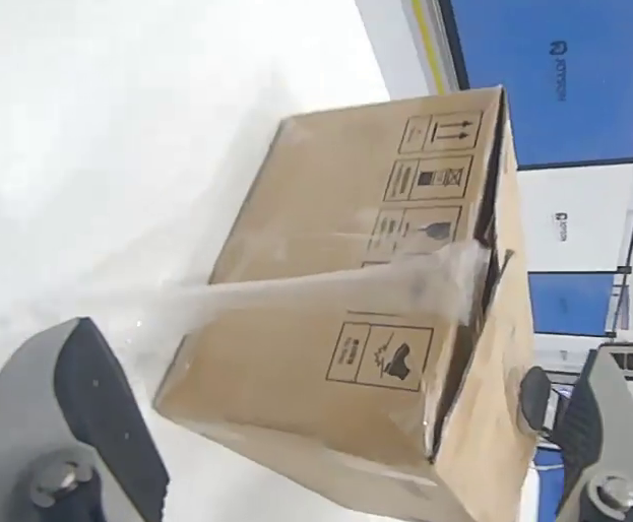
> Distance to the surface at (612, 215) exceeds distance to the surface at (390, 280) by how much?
3.098 m
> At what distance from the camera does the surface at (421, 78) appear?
2.510 m
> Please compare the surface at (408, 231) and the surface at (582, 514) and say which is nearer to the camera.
the surface at (582, 514)
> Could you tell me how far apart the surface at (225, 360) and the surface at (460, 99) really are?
0.216 m
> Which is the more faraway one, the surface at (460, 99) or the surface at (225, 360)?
the surface at (460, 99)
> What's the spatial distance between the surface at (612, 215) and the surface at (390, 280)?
3.726 m
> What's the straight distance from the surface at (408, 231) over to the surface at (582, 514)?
0.203 m
